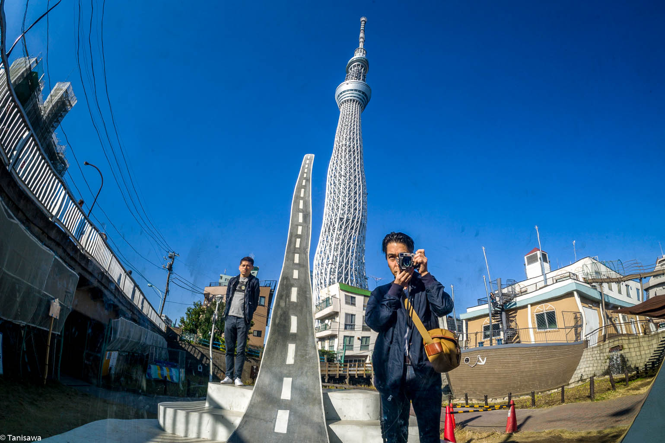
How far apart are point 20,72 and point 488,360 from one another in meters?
8.01

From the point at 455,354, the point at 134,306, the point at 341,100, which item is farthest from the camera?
the point at 341,100

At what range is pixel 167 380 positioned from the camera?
31.0ft

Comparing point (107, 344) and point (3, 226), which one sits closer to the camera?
point (3, 226)

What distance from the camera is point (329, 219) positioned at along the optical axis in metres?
62.3

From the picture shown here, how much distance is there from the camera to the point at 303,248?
467cm

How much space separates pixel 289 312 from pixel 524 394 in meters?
3.24

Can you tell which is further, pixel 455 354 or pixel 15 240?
pixel 15 240

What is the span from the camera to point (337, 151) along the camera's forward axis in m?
67.6

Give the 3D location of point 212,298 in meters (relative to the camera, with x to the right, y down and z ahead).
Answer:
(-2.45, 1.57, 6.36)

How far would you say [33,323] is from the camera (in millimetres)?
3781

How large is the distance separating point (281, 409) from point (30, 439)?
1.58m

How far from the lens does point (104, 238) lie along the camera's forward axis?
646cm

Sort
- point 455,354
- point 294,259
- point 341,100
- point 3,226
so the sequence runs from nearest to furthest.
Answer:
point 455,354
point 3,226
point 294,259
point 341,100

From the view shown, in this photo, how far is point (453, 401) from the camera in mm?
7773

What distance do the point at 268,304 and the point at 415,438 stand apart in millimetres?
3236

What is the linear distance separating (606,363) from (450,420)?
3.75 meters

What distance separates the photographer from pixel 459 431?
453 cm

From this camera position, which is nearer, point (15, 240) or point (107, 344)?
point (15, 240)

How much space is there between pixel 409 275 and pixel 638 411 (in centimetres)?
115

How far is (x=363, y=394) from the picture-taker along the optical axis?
2.86 metres

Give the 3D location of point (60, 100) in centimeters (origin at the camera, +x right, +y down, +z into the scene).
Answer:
(-262, -117, 299)

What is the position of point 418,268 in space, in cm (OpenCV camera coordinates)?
(51, 28, 181)
